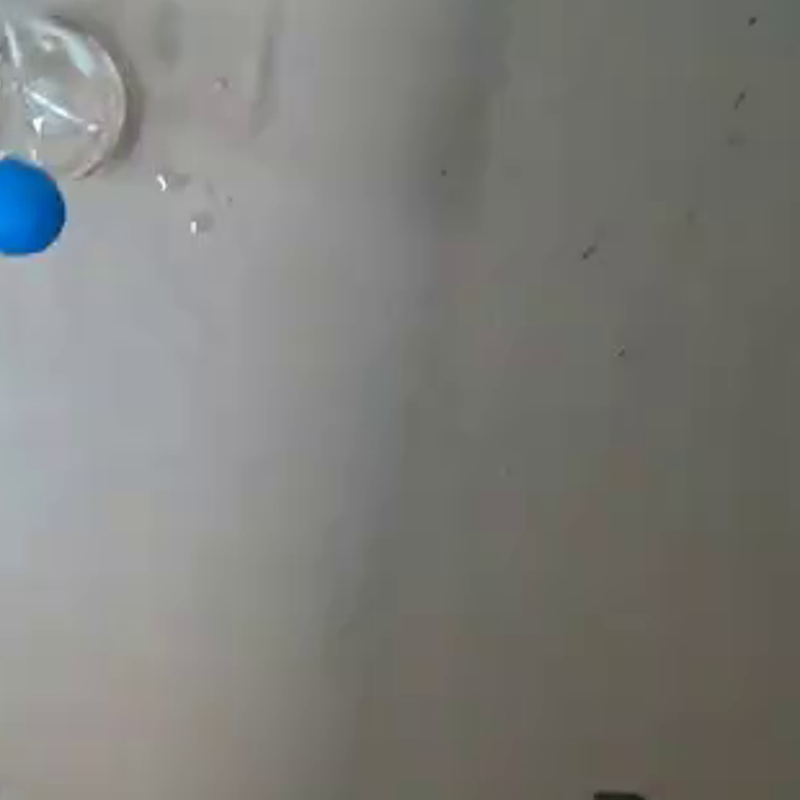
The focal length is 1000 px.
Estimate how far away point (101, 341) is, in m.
0.570
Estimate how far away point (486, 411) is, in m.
0.542
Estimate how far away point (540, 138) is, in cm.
50.6
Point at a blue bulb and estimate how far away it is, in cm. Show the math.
Position in the image: (14, 202)
Endpoints: (16, 161), (16, 254)
Span in the image = 254 - 161 = 93 px
Actual span ≈ 3.2 cm
Depth = focal length · actual span / span in the image = 1000 · 3.2 / 93 = 34.4 cm
